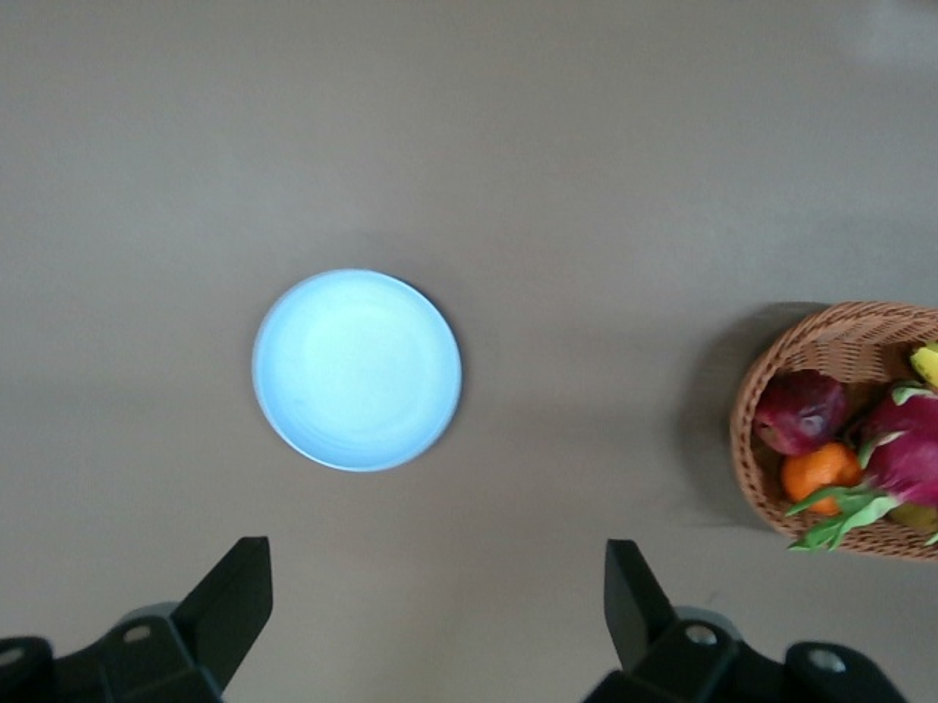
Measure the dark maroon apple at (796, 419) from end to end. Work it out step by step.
Physical size ~ 8.4 cm
Edges: (778, 452), (822, 374)
Size in pixels = sqrt((822 - 778)**2 + (452 - 374)**2) = 90 px
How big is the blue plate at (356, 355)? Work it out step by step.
Physical size ~ 20.1 cm
Edges: (252, 370), (460, 370)
Size in pixels = 460 - 252 = 208 px
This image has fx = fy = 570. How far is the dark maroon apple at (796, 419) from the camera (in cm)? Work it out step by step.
Depth = focal length * physical size / size in pixels = 570 * 8.4 / 90 = 53.2 cm
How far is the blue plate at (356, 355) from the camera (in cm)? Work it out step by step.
Depth = focal length * physical size / size in pixels = 570 * 20.1 / 208 = 55.1 cm
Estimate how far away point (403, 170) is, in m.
0.55
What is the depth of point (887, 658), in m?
0.64
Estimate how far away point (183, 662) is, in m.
0.10
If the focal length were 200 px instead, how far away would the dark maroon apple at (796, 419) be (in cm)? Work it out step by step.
Depth = focal length * physical size / size in pixels = 200 * 8.4 / 90 = 18.7 cm
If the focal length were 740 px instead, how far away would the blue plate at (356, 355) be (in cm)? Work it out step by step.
Depth = focal length * physical size / size in pixels = 740 * 20.1 / 208 = 71.5 cm
